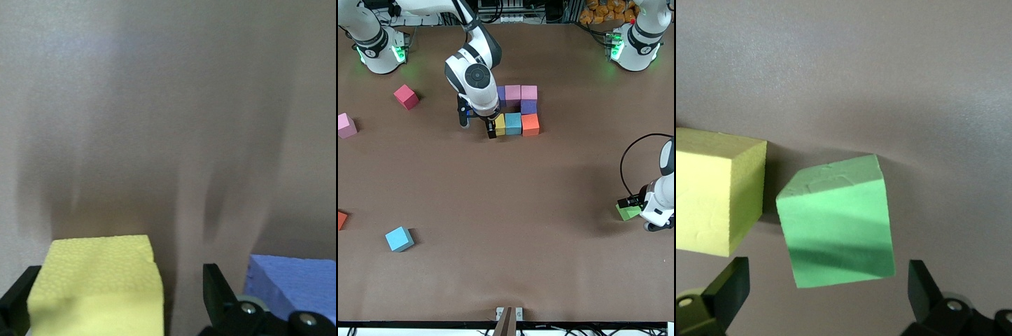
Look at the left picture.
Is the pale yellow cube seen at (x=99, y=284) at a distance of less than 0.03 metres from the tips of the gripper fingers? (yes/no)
No
